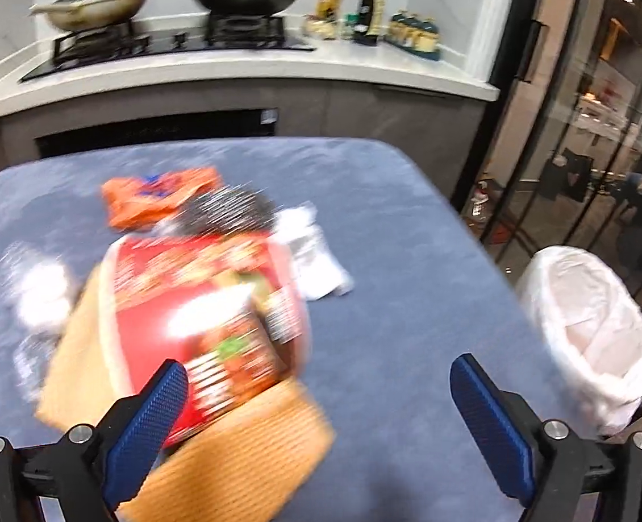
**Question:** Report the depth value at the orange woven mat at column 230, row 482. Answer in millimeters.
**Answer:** 151 mm

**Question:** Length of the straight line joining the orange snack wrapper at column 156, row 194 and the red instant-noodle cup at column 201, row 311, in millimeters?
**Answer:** 221 mm

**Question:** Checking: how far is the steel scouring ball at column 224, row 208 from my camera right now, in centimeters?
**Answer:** 23.6 cm

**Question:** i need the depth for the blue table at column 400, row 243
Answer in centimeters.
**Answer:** 37.2 cm

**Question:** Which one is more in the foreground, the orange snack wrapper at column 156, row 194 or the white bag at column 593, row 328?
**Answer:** the orange snack wrapper

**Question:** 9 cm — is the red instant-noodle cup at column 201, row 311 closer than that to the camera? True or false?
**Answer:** false

